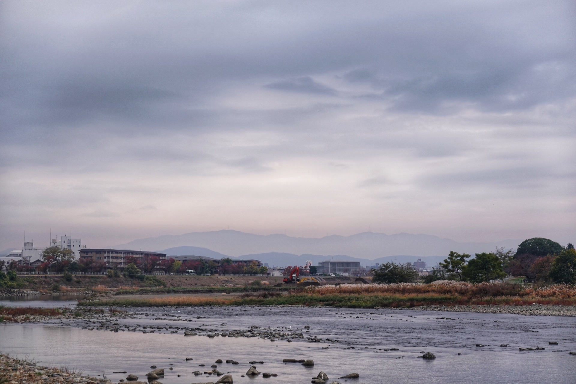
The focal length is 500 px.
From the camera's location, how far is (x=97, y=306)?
63.9m

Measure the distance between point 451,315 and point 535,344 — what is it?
68.3ft

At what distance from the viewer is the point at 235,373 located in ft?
66.7

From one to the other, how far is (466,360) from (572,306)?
3659 cm

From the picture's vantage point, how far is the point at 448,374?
20.3 metres

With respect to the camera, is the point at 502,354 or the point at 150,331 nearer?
the point at 502,354

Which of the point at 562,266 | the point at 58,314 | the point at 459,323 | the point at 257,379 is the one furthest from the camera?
the point at 562,266

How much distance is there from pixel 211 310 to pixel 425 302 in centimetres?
2621

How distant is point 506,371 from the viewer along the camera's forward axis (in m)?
20.7

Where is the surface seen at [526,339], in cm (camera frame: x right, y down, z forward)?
(1447, 897, 3011)

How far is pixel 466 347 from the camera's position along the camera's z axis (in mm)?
27578

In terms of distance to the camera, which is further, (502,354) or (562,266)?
(562,266)

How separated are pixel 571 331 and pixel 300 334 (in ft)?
61.3

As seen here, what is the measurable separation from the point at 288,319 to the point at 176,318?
10.9m

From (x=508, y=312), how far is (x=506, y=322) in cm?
1111

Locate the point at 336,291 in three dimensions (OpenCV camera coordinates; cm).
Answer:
(744, 1527, 7612)

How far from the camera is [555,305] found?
178 ft

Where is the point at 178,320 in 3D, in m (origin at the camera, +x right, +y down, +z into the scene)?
(-10.08, 11.82, 45.59)

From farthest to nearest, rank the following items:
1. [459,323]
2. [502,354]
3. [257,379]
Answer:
1. [459,323]
2. [502,354]
3. [257,379]

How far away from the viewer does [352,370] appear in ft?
68.4

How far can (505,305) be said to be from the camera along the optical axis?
5694 cm

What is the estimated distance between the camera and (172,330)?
37.0m

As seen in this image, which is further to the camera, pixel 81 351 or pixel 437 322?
pixel 437 322
